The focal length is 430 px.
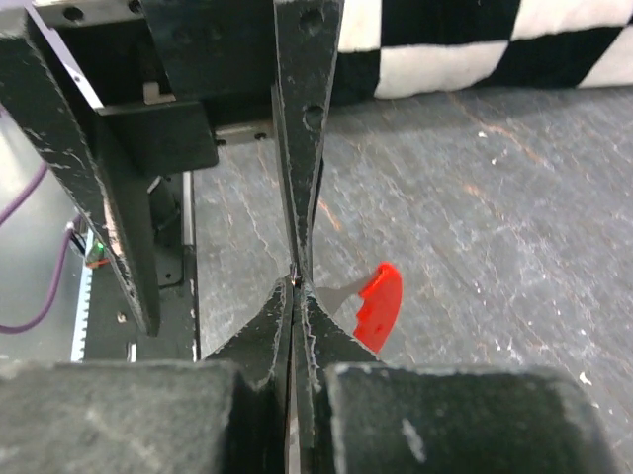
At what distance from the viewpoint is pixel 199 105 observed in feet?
0.547

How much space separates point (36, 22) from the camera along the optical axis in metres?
0.126

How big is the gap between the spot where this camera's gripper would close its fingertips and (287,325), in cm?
5.1

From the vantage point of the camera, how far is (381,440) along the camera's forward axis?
3.0 centimetres

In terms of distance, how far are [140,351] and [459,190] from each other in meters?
0.398

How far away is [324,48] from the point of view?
0.448 ft

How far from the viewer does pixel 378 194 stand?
519 millimetres

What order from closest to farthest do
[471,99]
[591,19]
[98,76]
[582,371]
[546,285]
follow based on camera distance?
[98,76], [582,371], [546,285], [591,19], [471,99]

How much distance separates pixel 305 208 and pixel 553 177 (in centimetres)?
46.4

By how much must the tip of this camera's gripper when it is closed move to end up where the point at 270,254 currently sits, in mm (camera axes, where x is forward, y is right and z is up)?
(330, -44, -2)

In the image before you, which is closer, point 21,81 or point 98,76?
point 21,81

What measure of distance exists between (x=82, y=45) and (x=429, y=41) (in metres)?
0.422

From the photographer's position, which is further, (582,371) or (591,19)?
(591,19)

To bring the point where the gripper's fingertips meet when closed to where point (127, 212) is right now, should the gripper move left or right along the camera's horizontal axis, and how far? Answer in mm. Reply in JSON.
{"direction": "left", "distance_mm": 66}

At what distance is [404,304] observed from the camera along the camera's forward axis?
1.448 ft

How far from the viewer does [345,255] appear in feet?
1.556

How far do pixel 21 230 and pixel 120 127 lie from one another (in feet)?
1.457

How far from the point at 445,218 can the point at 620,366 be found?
215 mm

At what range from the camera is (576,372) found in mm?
400

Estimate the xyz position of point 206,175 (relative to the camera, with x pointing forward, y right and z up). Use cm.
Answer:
(54.6, -14.2, 8.0)

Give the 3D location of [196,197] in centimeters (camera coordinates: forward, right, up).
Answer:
(52.7, -15.0, 4.9)

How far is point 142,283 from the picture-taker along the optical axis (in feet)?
0.549

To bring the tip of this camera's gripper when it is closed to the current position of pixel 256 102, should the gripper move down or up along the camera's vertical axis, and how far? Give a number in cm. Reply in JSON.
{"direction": "up", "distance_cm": 7.5}

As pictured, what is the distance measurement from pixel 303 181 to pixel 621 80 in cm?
61.8

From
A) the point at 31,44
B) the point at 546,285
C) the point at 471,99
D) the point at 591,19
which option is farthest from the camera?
the point at 471,99

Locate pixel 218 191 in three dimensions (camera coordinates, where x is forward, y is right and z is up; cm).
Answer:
(53.2, -12.4, 5.8)

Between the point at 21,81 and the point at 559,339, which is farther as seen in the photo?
the point at 559,339
